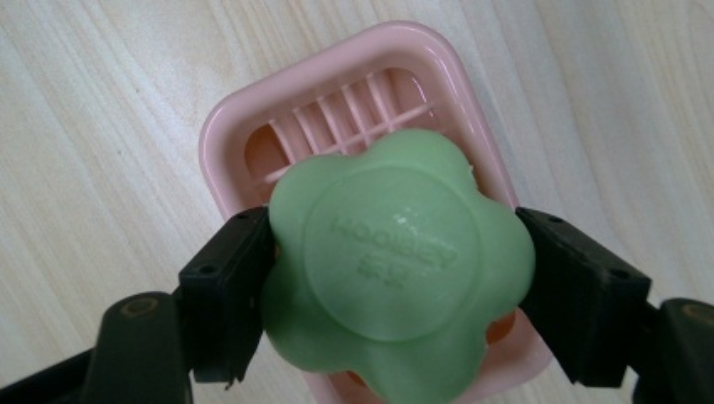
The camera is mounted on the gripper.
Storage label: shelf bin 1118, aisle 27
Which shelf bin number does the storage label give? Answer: 1118
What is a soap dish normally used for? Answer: Holding a bar of soap and letting it drain
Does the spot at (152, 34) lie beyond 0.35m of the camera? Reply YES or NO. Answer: NO
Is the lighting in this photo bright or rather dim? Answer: Rather dim
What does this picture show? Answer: A black gripper holds a green flower-shaped object over a pink slatted dish on a light wood-grain surface.
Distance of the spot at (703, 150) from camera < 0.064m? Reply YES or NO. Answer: NO
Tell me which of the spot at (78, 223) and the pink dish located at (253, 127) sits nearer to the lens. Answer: Measured from the camera, the closer of the spot at (78, 223) and the pink dish located at (253, 127) is the pink dish located at (253, 127).
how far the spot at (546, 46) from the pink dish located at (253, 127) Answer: The pink dish located at (253, 127) lies at a distance from the spot at (546, 46) of about 0.110m.
